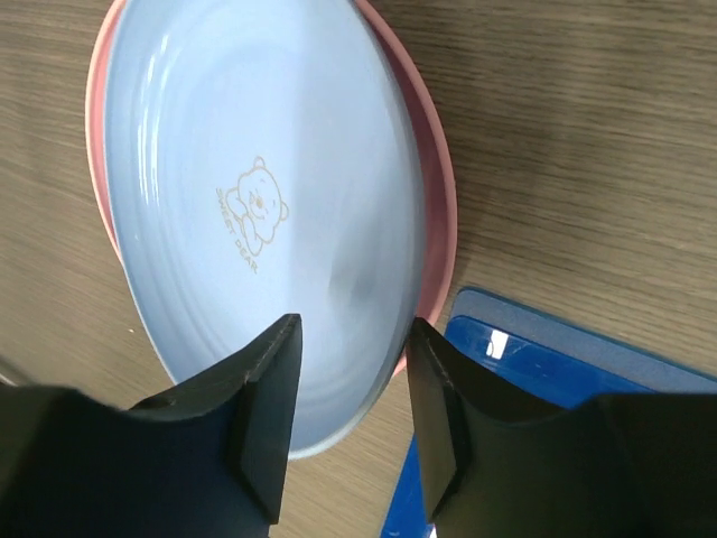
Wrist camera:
Seen from the camera, of pixel <78, 33> and pixel <225, 423> the further one is pixel <78, 33>.
The direct distance between pixel <225, 423> and pixel <68, 63> works out to 28 centimeters.
From where the picture was taken, pixel <320, 68> is about 15 centimeters away.
In the real scene, pixel <320, 68> and pixel <112, 308> are separated by 26 centimeters, point to point.
In this image, the depth of pixel <91, 146> is roughly 21 centimeters.
